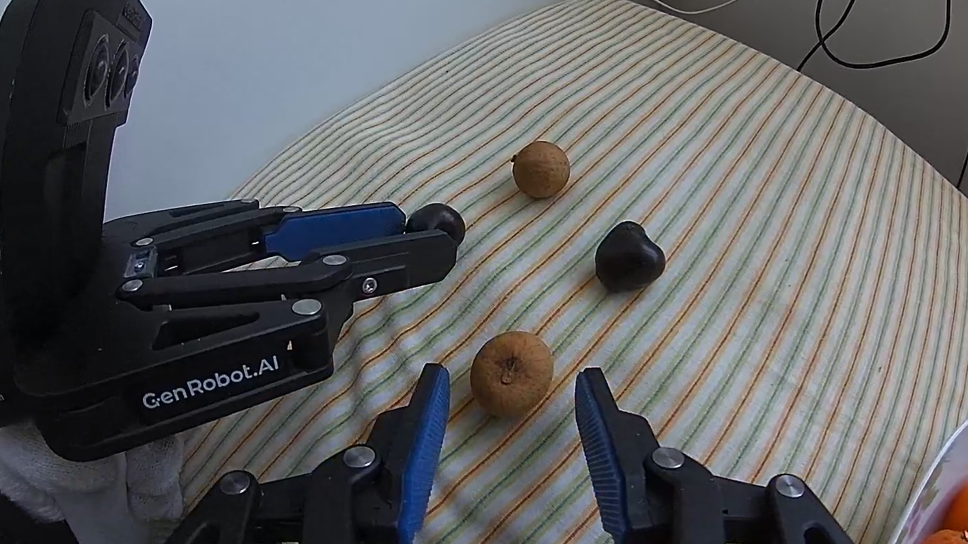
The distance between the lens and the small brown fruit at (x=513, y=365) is 12.0 cm.
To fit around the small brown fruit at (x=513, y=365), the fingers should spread 2.6 cm.
